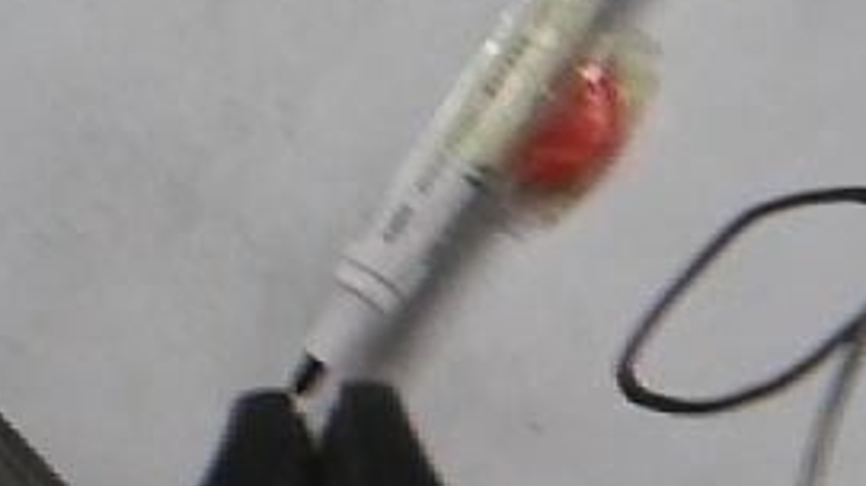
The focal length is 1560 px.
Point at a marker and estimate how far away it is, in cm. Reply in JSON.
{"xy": [458, 161], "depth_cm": 30.1}
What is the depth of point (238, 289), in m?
0.344
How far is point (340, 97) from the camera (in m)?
0.360
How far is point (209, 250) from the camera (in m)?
0.357
